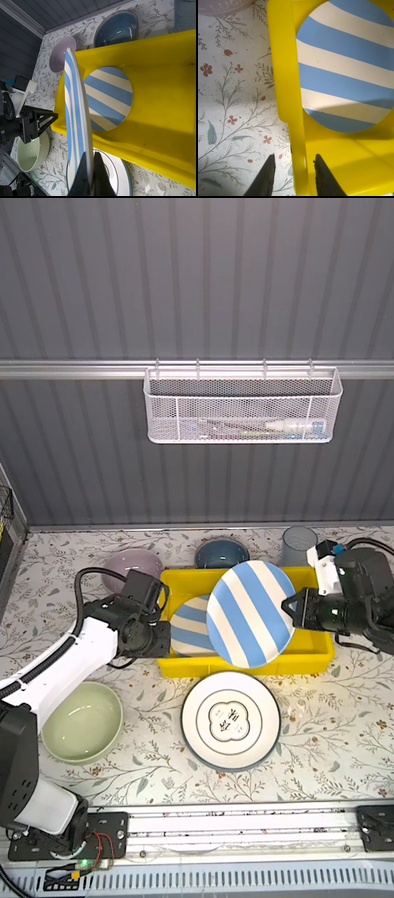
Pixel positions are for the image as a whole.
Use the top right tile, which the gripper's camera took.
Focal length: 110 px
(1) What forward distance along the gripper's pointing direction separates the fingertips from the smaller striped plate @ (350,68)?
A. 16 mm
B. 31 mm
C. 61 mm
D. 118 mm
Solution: D
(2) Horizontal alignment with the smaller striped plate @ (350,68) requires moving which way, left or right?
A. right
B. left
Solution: A
